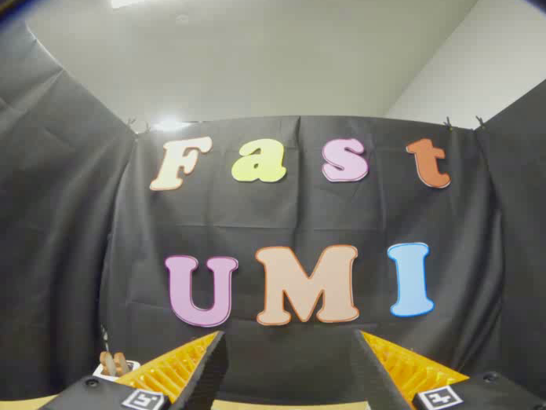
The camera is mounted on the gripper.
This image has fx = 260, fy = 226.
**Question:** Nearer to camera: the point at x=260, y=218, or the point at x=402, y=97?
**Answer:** Pretty sure it's the point at x=260, y=218.

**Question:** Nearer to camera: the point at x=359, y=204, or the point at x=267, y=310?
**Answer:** Pretty sure it's the point at x=267, y=310.

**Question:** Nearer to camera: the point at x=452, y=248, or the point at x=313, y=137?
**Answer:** Pretty sure it's the point at x=452, y=248.

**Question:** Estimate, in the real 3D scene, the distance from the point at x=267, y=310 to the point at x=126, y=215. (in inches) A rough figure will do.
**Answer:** 31 inches or so.

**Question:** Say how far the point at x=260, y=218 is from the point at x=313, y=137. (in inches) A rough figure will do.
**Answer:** It comes to 20 inches.

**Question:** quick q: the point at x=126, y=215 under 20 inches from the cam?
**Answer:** No

